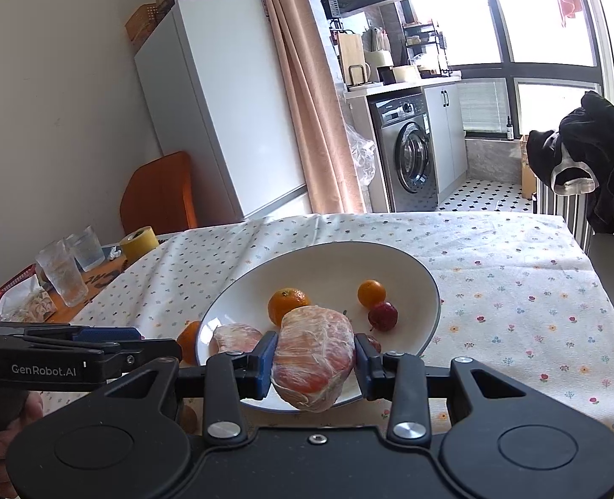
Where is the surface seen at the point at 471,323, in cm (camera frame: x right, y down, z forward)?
(13.7, 6.1, 23.3)

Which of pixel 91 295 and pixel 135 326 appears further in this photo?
pixel 91 295

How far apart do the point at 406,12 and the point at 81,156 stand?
271.5 cm

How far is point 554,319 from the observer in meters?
0.200

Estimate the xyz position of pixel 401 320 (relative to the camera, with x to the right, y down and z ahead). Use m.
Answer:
(0.077, 0.058, 0.245)

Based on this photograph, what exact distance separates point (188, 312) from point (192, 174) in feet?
3.214

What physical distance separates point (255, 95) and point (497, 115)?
2.163 meters

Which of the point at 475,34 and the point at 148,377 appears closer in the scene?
the point at 148,377

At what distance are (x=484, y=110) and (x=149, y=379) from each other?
9.519ft

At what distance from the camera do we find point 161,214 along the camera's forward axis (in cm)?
118.0

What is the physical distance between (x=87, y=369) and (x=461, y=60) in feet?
9.618

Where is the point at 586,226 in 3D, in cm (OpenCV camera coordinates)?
(96.9, -9.5, 77.8)

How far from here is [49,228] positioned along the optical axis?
1.014 metres

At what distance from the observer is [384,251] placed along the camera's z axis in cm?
30.3

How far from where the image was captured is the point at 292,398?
0.106 meters

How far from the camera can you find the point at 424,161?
6.151ft

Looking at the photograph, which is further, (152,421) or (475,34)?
(475,34)

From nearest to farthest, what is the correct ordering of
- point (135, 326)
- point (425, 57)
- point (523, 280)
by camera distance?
point (523, 280), point (135, 326), point (425, 57)

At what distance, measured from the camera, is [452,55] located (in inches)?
83.22

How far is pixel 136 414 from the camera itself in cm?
5.6

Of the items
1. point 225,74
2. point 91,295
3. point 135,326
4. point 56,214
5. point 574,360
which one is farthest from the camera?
point 56,214

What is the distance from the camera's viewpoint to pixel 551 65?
153.1 cm

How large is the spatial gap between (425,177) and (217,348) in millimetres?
1944
